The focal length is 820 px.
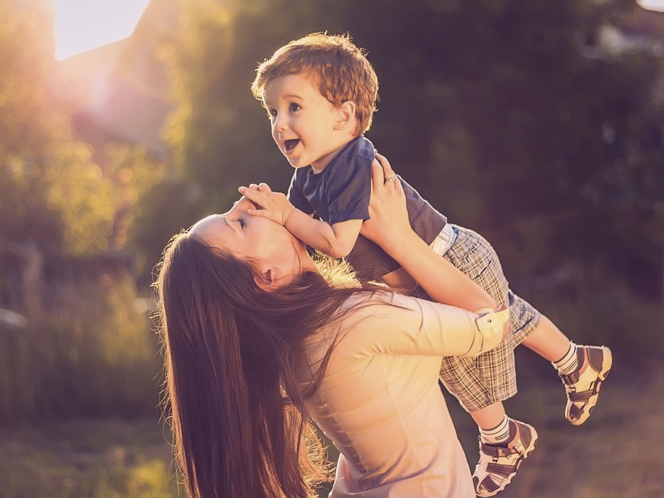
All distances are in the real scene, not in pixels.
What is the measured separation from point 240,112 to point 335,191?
720cm

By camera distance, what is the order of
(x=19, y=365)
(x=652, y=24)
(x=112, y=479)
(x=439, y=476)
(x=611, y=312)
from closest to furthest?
(x=439, y=476)
(x=112, y=479)
(x=19, y=365)
(x=611, y=312)
(x=652, y=24)

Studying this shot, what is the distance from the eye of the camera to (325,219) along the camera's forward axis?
2.59 m

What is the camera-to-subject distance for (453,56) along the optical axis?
9.19 m

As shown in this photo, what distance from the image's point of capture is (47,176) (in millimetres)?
9109

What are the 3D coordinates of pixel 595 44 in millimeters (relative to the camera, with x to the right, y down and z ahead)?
(3286, -2549, 10227)

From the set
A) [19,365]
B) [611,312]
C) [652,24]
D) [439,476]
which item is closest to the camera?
[439,476]

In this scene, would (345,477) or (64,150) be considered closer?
(345,477)

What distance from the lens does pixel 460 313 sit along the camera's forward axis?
6.97ft

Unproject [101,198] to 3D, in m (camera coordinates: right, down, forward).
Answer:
(-3.10, -0.68, 11.00)

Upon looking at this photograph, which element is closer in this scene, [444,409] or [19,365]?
[444,409]

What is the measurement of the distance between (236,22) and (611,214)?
16.4ft

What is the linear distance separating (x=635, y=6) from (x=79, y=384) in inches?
306

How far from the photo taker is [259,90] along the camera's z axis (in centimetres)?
272

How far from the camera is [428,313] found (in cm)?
203

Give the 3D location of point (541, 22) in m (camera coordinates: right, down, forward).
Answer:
(2.37, -2.56, 9.24)

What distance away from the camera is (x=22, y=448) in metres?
7.13

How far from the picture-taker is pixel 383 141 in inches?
348

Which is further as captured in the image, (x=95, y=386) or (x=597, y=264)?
(x=597, y=264)

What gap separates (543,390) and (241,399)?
7069mm

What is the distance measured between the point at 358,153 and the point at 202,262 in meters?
0.72

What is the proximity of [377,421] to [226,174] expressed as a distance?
7.77 m

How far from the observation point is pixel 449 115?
8.99m
